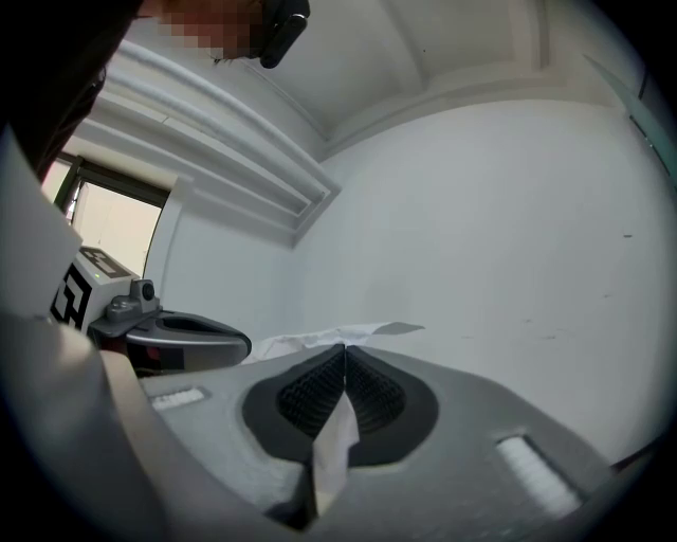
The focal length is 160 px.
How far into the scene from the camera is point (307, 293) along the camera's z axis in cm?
120.6

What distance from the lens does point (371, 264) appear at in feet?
3.07

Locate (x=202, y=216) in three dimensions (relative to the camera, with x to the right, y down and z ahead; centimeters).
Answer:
(-93.7, -34.5, 85.3)

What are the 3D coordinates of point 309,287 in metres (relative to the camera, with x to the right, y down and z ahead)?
(-0.245, 0.152, 1.205)

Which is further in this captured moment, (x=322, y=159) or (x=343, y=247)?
(x=322, y=159)

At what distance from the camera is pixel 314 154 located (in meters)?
1.64

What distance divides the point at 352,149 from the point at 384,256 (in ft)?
3.67

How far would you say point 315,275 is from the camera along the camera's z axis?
1.19m

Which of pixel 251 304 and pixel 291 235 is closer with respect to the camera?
pixel 251 304

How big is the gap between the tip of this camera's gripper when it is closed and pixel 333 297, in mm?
953

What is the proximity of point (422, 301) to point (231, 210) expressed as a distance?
4.576 feet

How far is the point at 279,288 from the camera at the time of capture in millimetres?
1304

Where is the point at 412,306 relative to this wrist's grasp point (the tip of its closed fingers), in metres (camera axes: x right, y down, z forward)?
(0.359, 0.141, 0.641)

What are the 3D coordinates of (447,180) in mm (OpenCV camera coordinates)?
(607, -496, 746)

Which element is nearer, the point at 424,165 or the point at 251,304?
the point at 424,165

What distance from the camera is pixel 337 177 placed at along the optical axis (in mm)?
1313

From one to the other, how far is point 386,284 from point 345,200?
0.73 meters

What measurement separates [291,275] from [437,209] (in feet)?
3.95

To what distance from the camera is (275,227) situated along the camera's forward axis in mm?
1350

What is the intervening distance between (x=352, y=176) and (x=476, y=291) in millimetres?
1171

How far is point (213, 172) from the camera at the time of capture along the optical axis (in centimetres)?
88.3

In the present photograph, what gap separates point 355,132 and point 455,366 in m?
2.19

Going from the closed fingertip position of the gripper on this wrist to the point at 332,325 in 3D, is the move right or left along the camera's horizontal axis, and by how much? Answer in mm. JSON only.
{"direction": "left", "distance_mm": 49}

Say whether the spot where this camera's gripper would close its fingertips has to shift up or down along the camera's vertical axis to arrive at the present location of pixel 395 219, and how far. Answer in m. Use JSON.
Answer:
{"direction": "up", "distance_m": 0.338}

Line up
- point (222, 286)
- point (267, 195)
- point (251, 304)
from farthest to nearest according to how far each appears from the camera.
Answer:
point (267, 195)
point (251, 304)
point (222, 286)

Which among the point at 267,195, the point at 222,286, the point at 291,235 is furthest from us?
the point at 291,235

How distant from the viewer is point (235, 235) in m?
1.05
